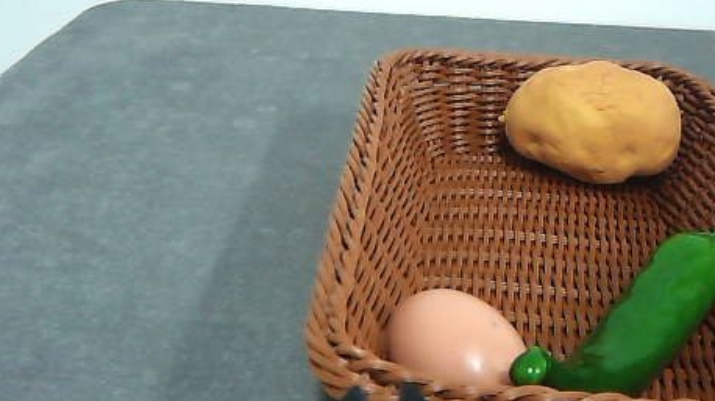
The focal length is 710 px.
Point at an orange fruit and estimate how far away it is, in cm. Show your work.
Position in the image: (594, 120)
Edge pixels: (514, 92), (679, 150)
Span in the image = sqrt((679 - 514)^2 + (150 - 92)^2) = 175 px
Actual span ≈ 9.3 cm
Depth = focal length * actual span / span in the image = 710 * 9.3 / 175 = 37.7 cm
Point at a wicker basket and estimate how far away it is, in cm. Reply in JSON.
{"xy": [387, 173], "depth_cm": 33.1}
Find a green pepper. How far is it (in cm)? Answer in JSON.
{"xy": [645, 317], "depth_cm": 26.9}
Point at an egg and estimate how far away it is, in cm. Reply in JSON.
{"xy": [453, 337], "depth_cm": 24.0}
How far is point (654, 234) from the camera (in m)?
0.369
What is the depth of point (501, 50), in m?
0.636
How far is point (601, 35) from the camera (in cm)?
68.6
